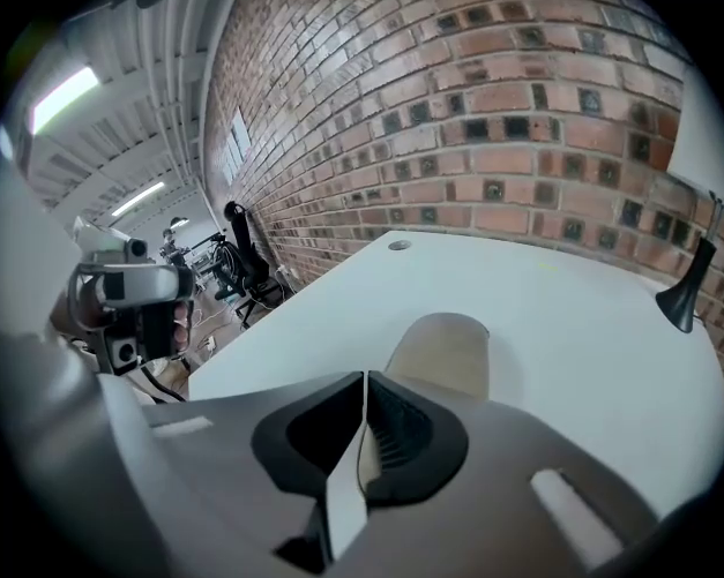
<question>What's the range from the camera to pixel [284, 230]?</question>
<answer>Estimated at 107.4 cm.</answer>
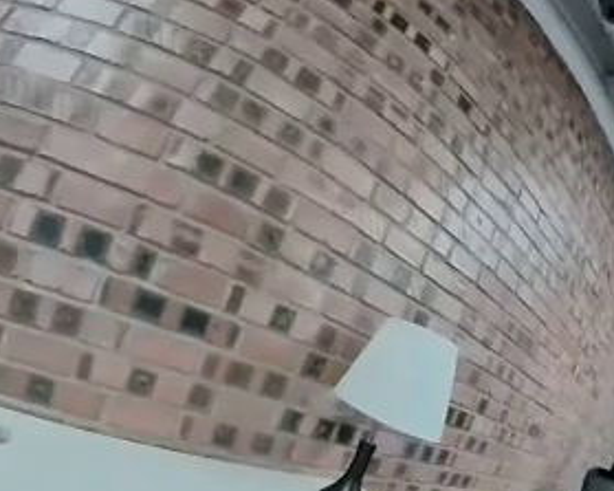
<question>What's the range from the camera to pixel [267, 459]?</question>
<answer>Estimated at 53.2 cm.</answer>
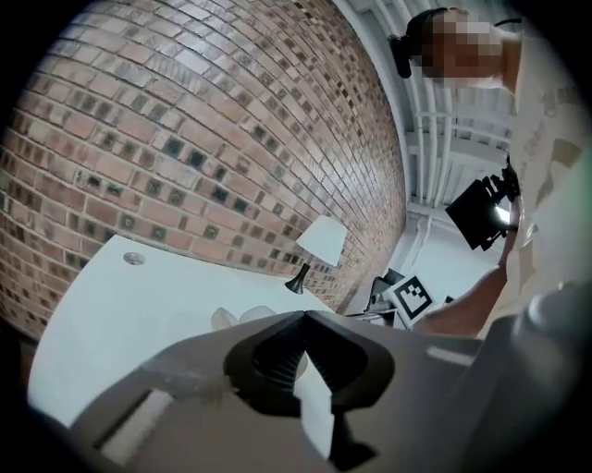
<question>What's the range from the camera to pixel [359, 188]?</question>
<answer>Estimated at 87.8 cm.</answer>
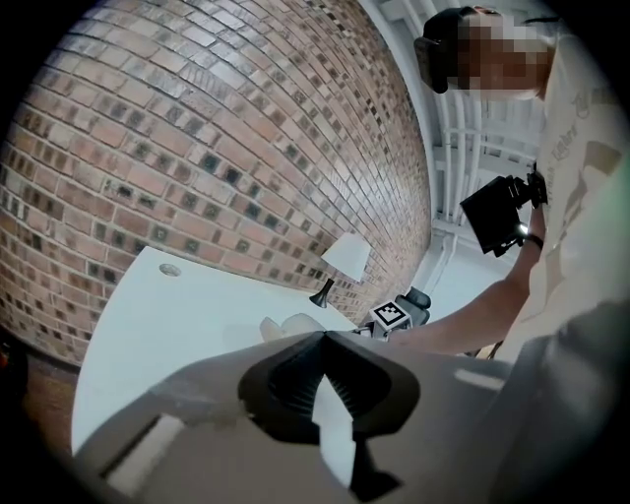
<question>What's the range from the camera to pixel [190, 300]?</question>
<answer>Estimated at 25.0 cm.</answer>
